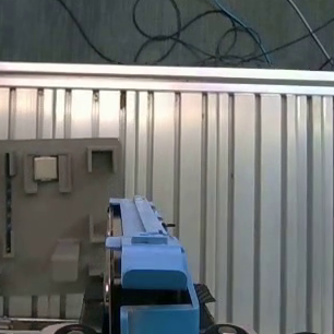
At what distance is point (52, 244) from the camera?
59.9 centimetres

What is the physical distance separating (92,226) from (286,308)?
1.022 ft

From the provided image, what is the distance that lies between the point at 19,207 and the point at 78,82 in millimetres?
197

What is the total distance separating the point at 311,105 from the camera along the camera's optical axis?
0.671 m

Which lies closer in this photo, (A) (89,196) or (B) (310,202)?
(A) (89,196)

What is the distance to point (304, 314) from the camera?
0.674m

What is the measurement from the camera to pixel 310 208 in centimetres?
67.3

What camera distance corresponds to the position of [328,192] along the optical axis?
0.677m

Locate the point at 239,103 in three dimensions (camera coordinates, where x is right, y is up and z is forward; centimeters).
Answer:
(10.6, 9.5, 65.3)

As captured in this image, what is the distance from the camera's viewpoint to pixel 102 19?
1440 mm

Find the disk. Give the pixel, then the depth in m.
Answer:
[146, 268], 0.128 m

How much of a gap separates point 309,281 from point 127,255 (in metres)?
0.599

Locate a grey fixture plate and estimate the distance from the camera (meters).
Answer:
[47,203], 0.597 meters

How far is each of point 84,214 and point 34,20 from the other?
1032mm

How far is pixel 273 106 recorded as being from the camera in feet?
2.170

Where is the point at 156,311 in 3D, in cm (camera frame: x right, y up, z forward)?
(-0.3, -4.0, 12.3)

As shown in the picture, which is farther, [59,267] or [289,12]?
[289,12]

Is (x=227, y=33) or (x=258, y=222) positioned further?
(x=227, y=33)

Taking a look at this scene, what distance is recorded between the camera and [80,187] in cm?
60.3
